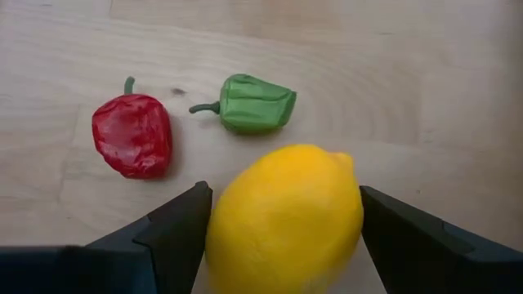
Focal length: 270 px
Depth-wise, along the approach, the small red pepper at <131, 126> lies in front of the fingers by 7mm.
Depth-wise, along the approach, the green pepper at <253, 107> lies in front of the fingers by 13mm.
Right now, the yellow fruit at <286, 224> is 34mm from the gripper tips.
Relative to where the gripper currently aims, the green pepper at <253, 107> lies 15mm to the left and 33mm up.
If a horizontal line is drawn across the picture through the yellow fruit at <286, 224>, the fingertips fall above it.
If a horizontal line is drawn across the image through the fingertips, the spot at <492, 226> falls below it.
